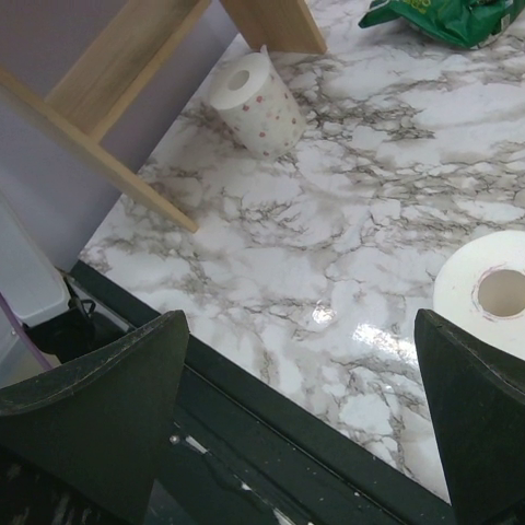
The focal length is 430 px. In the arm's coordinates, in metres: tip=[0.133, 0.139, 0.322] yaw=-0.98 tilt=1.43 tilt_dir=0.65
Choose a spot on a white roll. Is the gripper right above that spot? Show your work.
White roll: pixel (513, 289)
Spot straight below the gripper: (454, 444)
Offset right in the image ≈ 0.078 m
Offset up in the image ≈ 0.092 m
Image right, in the arm's axes = (cos(yaw), sin(yaw)) = (cos(-0.98), sin(-0.98)) = (0.557, -0.830)
Image up, in the arm's axes = (-sin(yaw), cos(yaw)) = (0.830, 0.557)
Move = offset right * image right + offset up * image up = 0.078 * (0.557, -0.830) + 0.092 * (0.830, 0.557) = (0.120, -0.013) m
Target = tip + move = (0.133, 0.139) + (0.120, -0.013) = (0.253, 0.126) m
Length of the move = sqrt(0.120^2 + (-0.013)^2) = 0.121 m
Lined up (within 0.02 m)? 0.121 >= 0.02, so no
